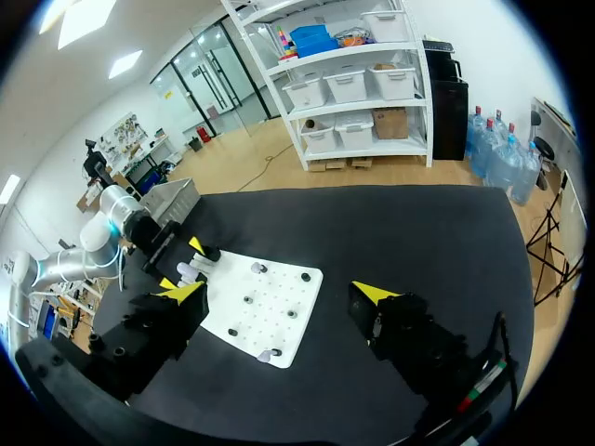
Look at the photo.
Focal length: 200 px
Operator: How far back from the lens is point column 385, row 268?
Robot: 254 millimetres
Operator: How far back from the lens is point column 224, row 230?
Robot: 453 millimetres
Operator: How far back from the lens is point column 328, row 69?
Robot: 1385 millimetres
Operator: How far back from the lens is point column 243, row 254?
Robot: 381 millimetres
